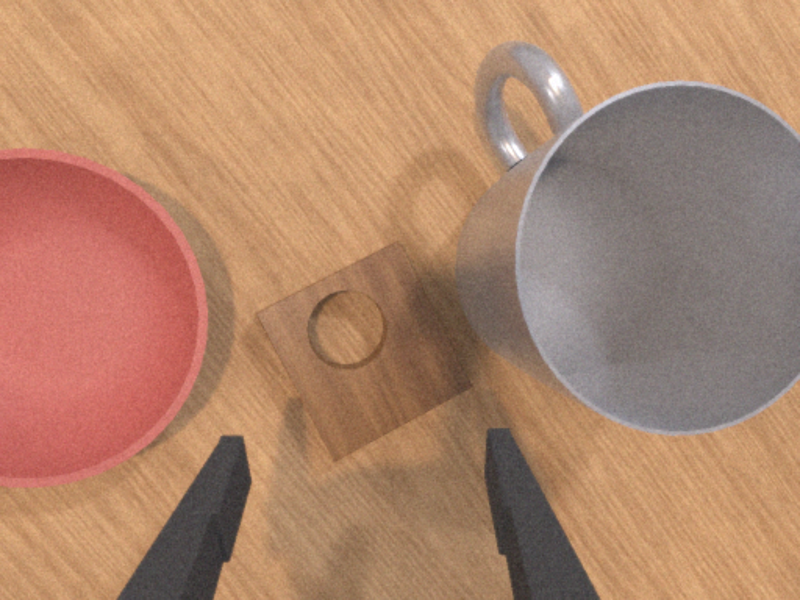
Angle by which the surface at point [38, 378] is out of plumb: 90 degrees
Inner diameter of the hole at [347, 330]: 0.028 m
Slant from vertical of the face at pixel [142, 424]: 30 degrees
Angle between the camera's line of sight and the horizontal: 82 degrees
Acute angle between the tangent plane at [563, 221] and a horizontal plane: 0 degrees
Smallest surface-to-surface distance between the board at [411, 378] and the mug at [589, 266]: 0.011 m
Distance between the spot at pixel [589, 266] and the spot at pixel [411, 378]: 0.083 m
